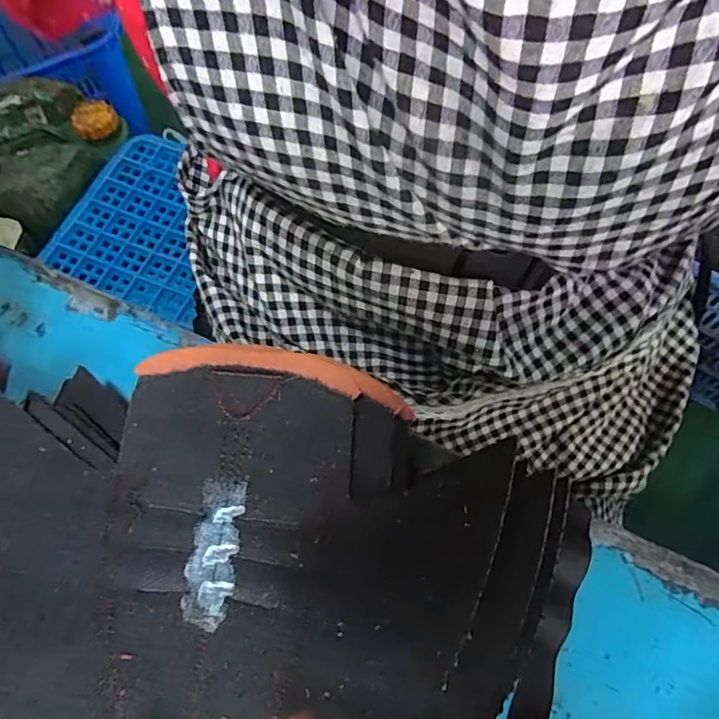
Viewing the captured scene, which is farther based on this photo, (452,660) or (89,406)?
(89,406)

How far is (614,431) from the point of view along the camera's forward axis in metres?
0.395

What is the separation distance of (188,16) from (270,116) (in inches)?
1.42

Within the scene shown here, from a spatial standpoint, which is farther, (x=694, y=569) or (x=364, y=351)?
(x=364, y=351)

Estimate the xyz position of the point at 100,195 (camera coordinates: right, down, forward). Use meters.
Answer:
(-0.416, -0.255, 0.845)

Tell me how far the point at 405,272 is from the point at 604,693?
0.660ft

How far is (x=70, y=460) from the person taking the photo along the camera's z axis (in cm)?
19.5

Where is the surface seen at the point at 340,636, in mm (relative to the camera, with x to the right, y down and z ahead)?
(-7, 95, 163)

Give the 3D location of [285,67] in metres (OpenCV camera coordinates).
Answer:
(-0.024, -0.093, 0.177)

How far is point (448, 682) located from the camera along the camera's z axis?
0.150m

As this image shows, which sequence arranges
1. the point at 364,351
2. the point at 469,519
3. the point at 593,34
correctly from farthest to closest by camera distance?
the point at 364,351
the point at 469,519
the point at 593,34

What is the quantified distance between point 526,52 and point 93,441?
19.7 centimetres

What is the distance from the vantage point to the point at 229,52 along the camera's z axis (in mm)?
178

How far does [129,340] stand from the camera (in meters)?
0.261

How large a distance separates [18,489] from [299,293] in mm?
181

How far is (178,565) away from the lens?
17.4 cm

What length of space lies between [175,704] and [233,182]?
0.262m

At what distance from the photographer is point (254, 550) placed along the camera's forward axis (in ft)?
0.578

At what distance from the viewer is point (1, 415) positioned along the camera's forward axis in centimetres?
19.8

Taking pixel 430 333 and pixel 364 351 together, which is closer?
pixel 430 333

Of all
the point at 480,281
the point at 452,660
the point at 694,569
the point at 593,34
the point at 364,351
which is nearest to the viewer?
the point at 593,34

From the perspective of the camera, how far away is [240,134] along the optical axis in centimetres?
20.1

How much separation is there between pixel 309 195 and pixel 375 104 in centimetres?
5.0
